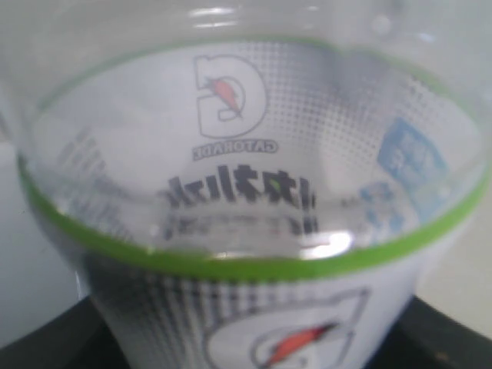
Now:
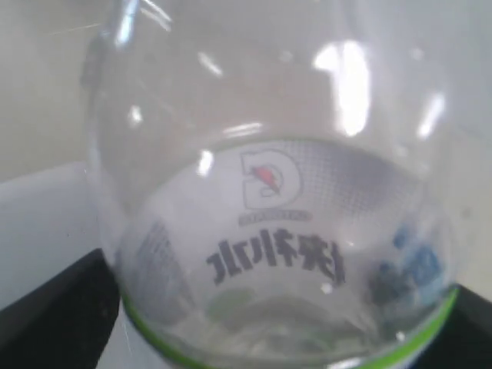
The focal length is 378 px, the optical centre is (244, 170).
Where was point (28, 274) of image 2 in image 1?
out of view
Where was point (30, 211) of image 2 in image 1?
out of view
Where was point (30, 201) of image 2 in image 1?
out of view
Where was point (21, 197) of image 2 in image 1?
out of view
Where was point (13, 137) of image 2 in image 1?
out of view
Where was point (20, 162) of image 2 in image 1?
out of view
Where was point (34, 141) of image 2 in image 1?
out of view
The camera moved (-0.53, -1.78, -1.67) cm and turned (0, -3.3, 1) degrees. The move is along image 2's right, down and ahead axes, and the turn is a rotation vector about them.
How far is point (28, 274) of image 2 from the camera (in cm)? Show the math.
Match in image 1: out of view, so can't triangulate
Depth ≈ 24.8 cm
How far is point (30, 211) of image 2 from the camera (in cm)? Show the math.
Match in image 1: out of view, so can't triangulate
Depth ≈ 30.1 cm
